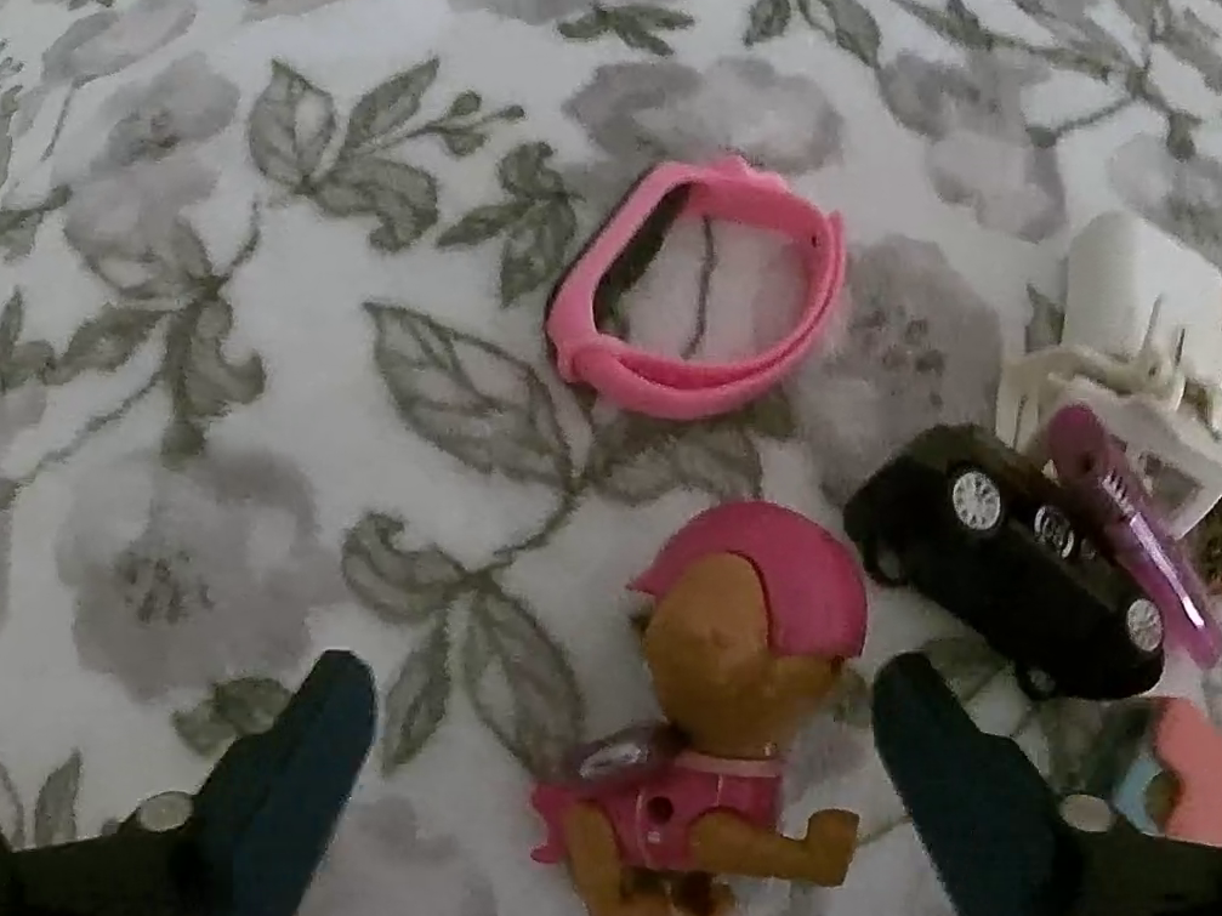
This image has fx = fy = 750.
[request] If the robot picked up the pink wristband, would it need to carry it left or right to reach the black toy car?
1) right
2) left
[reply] 1
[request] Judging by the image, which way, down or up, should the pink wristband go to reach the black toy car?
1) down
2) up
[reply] 1
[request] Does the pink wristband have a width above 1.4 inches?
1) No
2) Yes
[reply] 2
